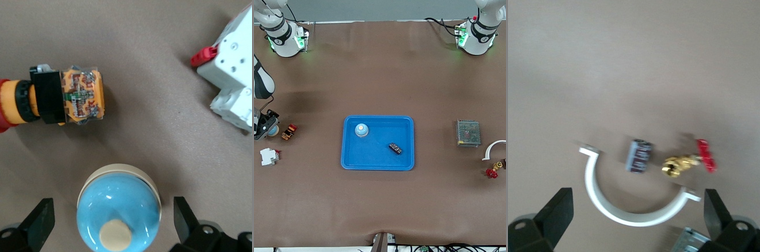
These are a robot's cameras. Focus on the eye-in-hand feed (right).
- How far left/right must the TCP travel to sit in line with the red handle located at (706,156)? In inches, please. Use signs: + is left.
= -3.5
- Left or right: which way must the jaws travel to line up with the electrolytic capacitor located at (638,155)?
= left
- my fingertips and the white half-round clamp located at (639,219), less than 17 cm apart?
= no
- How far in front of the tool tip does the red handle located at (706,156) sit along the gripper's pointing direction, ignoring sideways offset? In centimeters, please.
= 15.6
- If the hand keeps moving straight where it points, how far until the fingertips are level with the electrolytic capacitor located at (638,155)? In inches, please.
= 6.7
